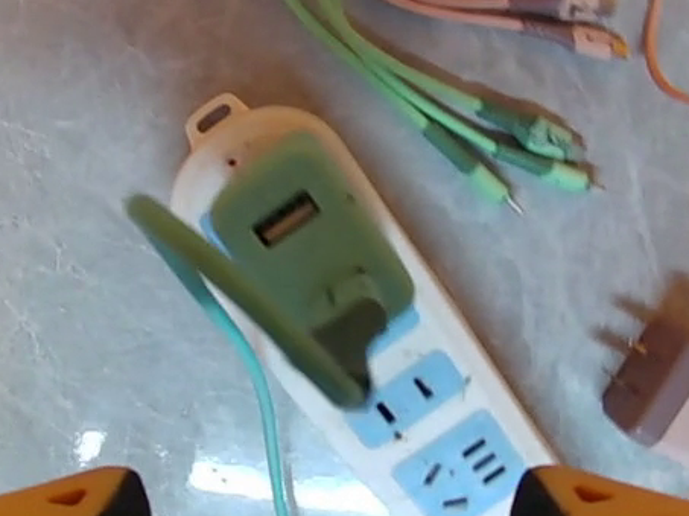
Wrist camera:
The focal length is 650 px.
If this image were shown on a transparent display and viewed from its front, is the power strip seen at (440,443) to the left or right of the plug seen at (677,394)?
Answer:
Left.
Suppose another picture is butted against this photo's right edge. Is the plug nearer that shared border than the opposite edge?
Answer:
Yes.
